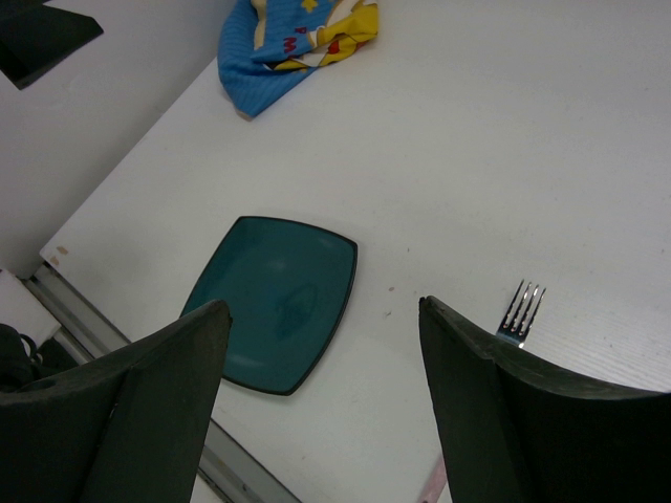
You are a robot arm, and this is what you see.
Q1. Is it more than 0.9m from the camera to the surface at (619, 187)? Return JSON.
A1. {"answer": false}

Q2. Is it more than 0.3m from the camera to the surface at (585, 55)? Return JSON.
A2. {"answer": true}

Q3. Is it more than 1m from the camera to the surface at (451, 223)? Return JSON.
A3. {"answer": false}

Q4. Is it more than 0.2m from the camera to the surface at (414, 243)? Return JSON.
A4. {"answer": true}

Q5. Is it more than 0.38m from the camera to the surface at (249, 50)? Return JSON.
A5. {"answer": true}

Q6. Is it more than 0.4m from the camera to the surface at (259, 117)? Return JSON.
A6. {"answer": true}

